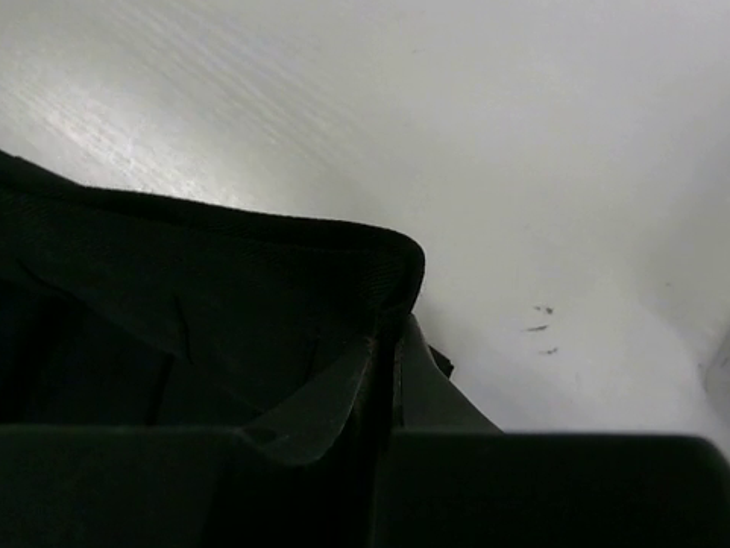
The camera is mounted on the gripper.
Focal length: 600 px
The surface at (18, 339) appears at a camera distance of 275 mm.
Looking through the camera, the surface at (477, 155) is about 319 mm away.
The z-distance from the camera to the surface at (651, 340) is 319 mm.
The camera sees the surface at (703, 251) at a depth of 322 mm.
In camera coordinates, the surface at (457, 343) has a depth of 315 mm.
